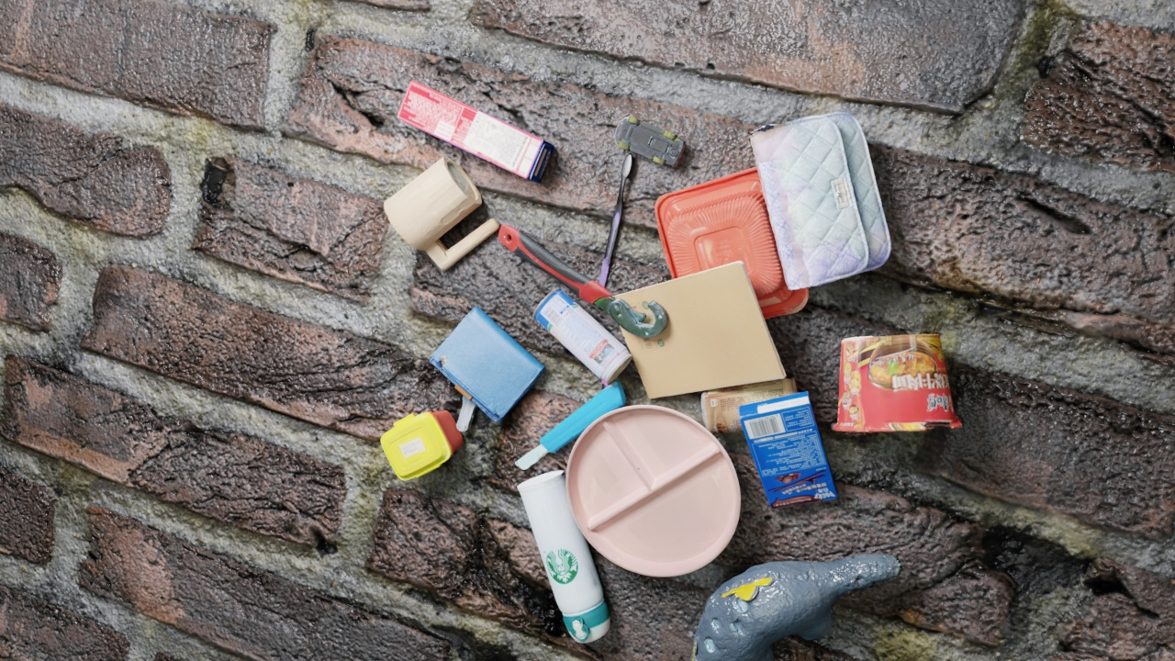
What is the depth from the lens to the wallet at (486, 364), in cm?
115.5
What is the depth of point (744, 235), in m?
0.99
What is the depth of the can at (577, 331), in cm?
110.3
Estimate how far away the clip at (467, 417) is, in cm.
118.2
